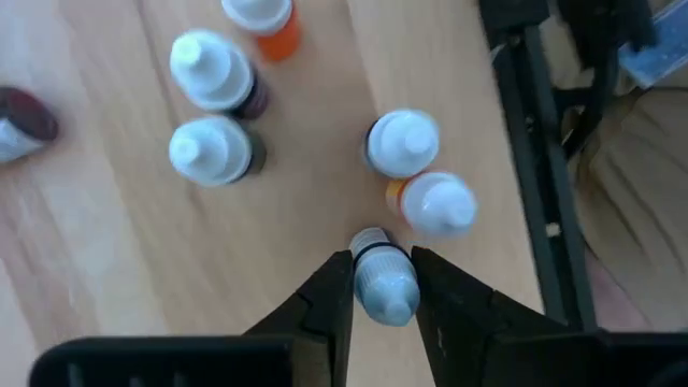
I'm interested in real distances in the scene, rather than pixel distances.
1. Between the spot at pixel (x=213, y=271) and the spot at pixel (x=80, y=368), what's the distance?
91 millimeters
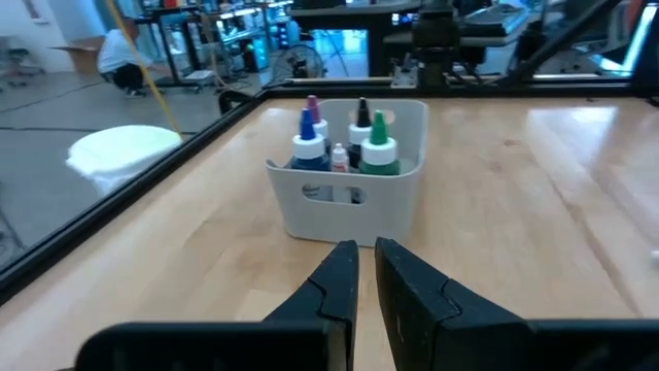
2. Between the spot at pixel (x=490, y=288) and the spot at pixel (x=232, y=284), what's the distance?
211 millimeters
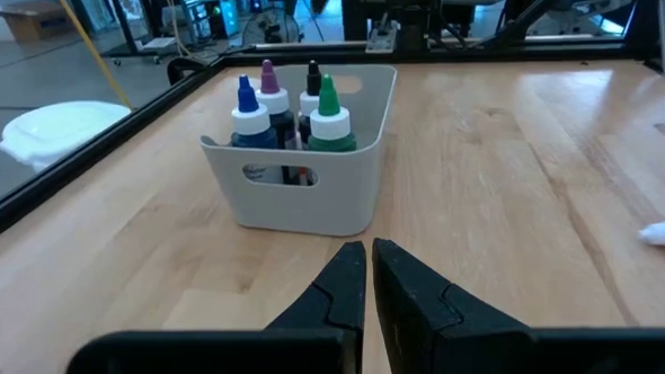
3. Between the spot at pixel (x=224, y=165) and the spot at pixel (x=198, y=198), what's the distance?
108 millimeters
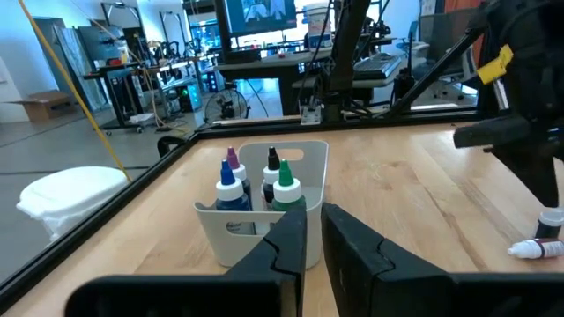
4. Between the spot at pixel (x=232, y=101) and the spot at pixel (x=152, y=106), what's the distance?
1312 millimeters
